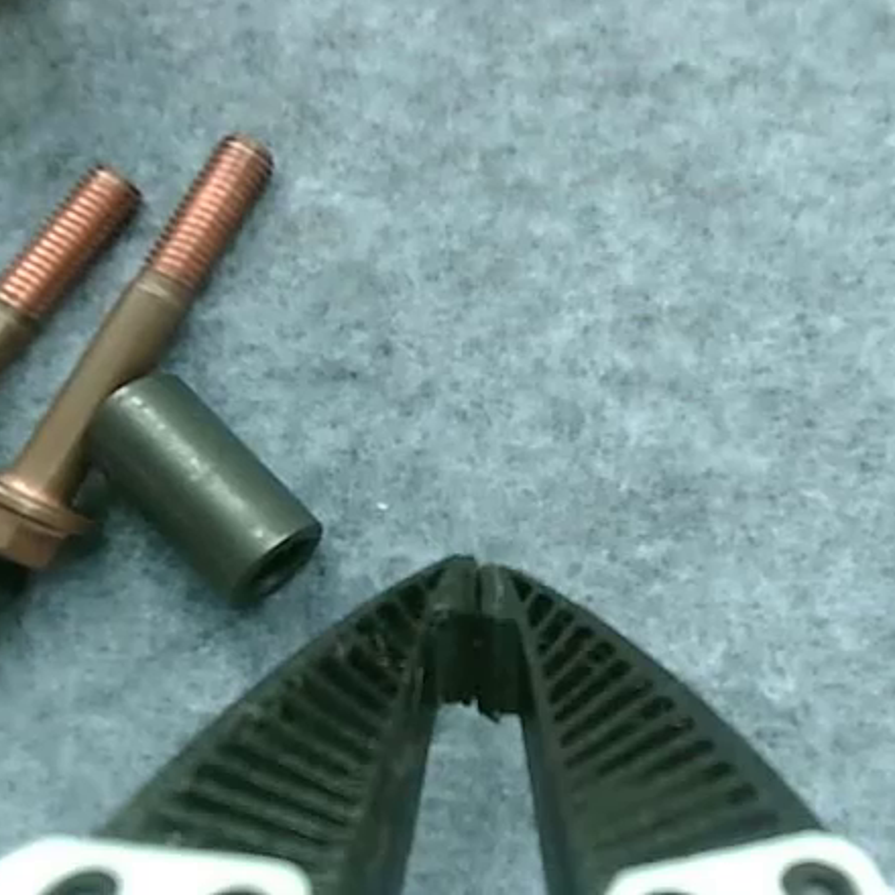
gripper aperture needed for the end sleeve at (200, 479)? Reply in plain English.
The width across the end sleeve at (200, 479) works out to 1.7 cm.
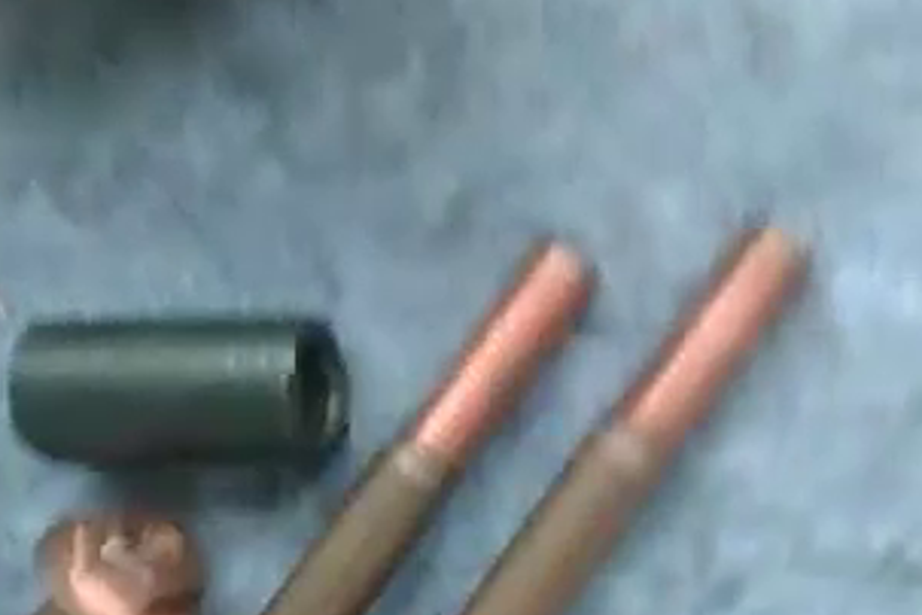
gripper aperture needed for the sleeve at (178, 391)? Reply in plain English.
The width across the sleeve at (178, 391) works out to 1.6 cm.
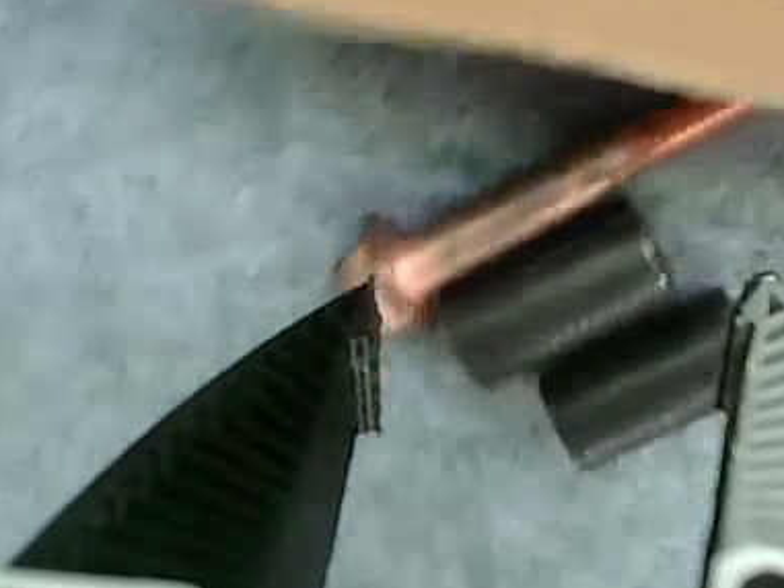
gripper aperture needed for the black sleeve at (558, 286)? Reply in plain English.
The width across the black sleeve at (558, 286) works out to 1.7 cm.
